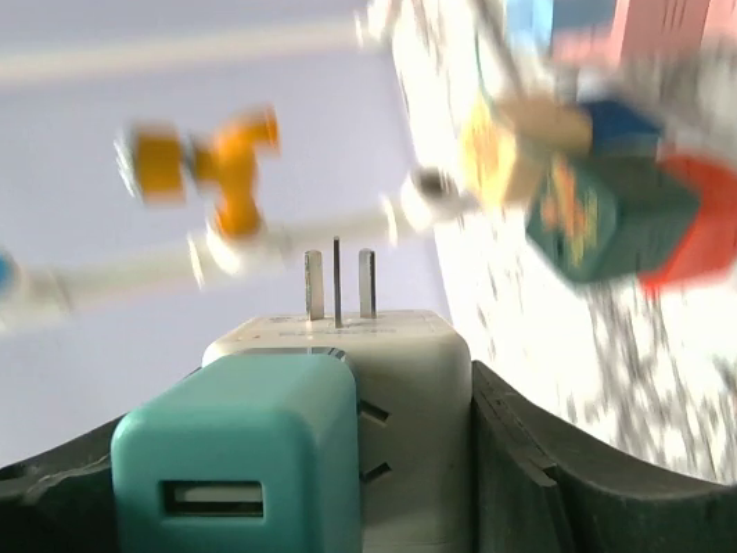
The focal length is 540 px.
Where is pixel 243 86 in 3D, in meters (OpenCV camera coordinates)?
(-0.163, -0.247, 0.718)

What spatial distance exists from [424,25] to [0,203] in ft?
1.765

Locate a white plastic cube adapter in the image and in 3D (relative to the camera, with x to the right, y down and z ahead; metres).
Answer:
[406, 422], at (0.007, 0.027, 0.101)

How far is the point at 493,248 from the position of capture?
62.7 cm

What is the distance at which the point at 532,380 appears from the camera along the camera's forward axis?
1.983ft

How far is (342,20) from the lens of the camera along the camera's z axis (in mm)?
771

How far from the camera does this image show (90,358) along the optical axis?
63.4 centimetres

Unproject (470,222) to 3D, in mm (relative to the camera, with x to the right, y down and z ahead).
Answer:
(124, -65, 663)

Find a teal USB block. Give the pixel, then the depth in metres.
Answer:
(225,496), 0.064 metres

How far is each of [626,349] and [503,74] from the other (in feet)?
0.905

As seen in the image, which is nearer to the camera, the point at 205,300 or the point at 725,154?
the point at 725,154

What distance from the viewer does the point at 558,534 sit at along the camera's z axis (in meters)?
0.065

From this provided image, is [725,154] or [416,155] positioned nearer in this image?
[725,154]

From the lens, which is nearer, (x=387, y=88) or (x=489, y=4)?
(x=489, y=4)

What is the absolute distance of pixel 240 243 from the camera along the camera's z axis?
36.1cm

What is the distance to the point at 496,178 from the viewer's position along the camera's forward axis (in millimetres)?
330

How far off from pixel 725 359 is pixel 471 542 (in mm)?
350

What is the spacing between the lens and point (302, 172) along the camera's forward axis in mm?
730

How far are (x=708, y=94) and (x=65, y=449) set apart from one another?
0.400 m
